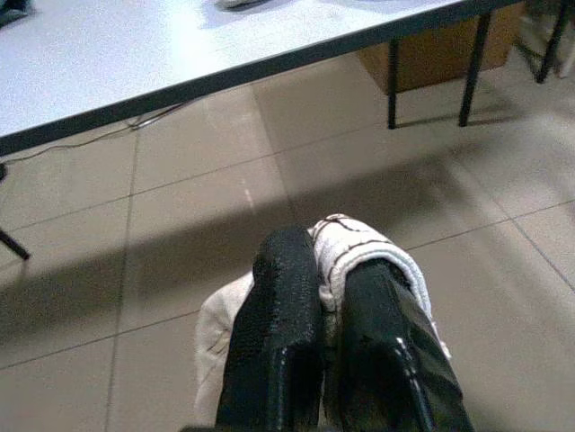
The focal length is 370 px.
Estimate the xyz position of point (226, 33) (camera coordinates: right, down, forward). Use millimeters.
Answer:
(-59, -170, 336)

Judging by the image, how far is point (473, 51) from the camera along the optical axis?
1.02m

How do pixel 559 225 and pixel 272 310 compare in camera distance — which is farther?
pixel 559 225

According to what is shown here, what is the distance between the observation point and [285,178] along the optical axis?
3.968 feet

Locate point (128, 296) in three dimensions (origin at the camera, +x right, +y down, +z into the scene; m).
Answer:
(-0.452, 0.221, 1.016)

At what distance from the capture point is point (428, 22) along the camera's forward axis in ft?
0.96

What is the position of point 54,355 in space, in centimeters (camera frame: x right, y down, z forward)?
(-61.2, 35.9, 94.3)

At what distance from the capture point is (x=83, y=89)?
0.32 metres

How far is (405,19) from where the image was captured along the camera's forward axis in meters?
0.29

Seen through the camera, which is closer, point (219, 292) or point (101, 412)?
point (219, 292)

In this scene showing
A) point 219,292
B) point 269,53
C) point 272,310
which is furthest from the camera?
point 269,53

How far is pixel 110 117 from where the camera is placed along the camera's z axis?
0.976 ft

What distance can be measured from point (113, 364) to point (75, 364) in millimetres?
107

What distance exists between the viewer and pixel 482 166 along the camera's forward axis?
1.08m

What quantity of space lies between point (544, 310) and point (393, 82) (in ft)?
2.57

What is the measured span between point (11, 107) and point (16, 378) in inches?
35.53

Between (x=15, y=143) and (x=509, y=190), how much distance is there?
43.28 inches

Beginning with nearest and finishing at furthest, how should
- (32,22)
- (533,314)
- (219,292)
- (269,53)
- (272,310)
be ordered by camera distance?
(272,310) < (219,292) < (269,53) < (32,22) < (533,314)

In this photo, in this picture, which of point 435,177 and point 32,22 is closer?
point 32,22

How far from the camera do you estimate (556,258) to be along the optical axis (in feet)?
2.87

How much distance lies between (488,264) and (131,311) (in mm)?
929

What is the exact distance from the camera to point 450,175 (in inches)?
42.66

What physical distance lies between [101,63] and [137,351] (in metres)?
0.76
